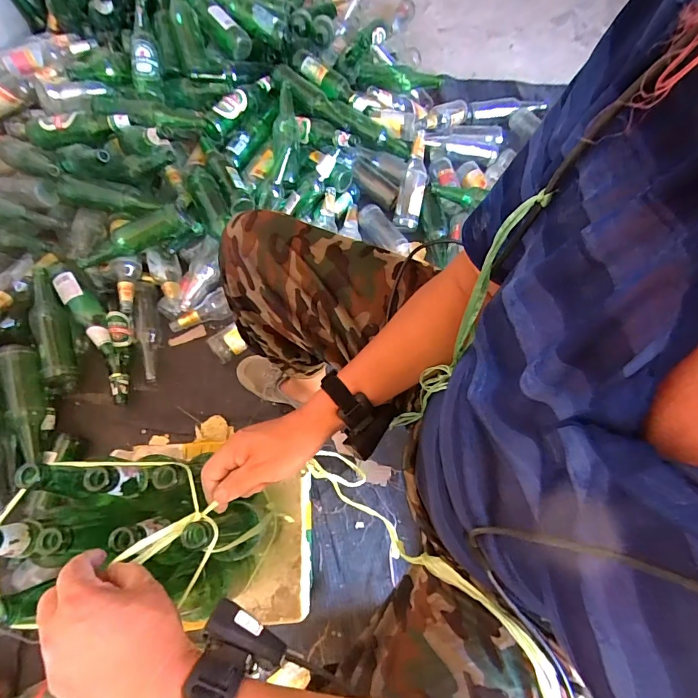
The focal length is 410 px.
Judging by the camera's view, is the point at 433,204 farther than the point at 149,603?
Yes

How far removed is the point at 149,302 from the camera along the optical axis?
1.085 metres

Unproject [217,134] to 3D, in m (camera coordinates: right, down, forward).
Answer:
(-0.342, -0.565, 1.122)

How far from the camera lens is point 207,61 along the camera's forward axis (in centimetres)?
114.3

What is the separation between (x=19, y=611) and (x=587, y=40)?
7.867ft

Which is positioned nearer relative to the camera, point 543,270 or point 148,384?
point 543,270

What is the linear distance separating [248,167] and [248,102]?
0.597 ft

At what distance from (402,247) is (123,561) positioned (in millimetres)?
938

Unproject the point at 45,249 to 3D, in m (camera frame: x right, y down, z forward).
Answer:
(-0.704, -0.230, 1.006)

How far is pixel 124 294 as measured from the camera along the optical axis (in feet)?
3.275

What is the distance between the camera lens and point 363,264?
0.499m

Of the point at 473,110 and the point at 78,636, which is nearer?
the point at 78,636

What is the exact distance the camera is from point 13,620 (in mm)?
391

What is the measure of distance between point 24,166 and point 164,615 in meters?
1.108

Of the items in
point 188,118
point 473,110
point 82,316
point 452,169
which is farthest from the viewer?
point 473,110

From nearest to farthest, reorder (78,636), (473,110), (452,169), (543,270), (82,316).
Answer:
(543,270) → (78,636) → (82,316) → (452,169) → (473,110)

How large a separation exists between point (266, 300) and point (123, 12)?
3.933 ft

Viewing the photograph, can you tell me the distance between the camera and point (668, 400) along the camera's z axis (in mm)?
183

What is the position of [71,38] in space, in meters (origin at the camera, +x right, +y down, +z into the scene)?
(-0.718, -0.805, 1.132)

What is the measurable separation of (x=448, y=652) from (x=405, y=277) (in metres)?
0.391

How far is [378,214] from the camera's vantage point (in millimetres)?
1126

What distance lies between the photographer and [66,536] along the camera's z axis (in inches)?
16.20

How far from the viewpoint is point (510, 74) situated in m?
1.746
